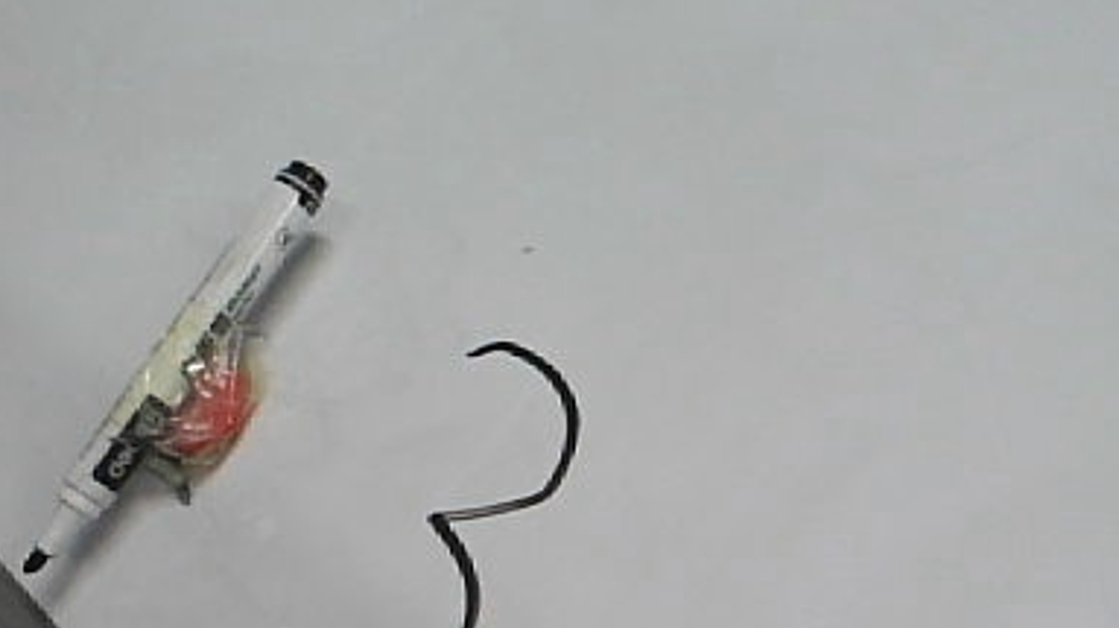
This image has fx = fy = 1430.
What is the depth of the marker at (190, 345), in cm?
40.7
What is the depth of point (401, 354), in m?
0.397
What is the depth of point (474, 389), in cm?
38.0
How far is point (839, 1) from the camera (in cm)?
38.7
